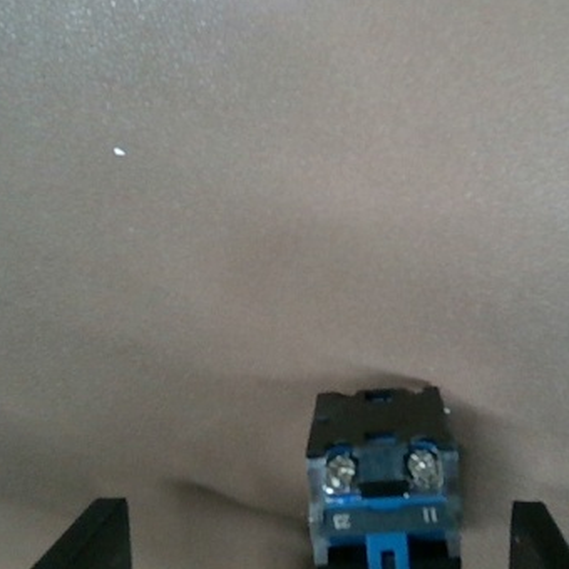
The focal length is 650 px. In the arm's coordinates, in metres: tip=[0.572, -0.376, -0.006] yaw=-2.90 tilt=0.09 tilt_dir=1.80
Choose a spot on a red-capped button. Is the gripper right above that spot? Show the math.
Red-capped button: at (387, 516)
Spot straight below the gripper: (321, 540)
Gap right in the image ≈ 0.016 m
Gap up in the image ≈ 0.027 m
Image right, in the arm's axes = (cos(yaw), sin(yaw)) = (cos(-2.90), sin(-2.90)) = (-0.971, -0.239)
Image up, in the arm's axes = (-sin(yaw), cos(yaw)) = (0.239, -0.971)
Move = gap right × image right + gap up × image up = 0.016 × (-0.971, -0.239) + 0.027 × (0.239, -0.971) = (-0.009, -0.030) m
Goal = tip + move = (0.572, -0.376) + (-0.009, -0.030) = (0.563, -0.406) m
Length of the move = √((-0.009)² + (-0.030)²) = 0.031 m
Lined up (within 0.02 m)? 0.031 ≥ 0.02, so no
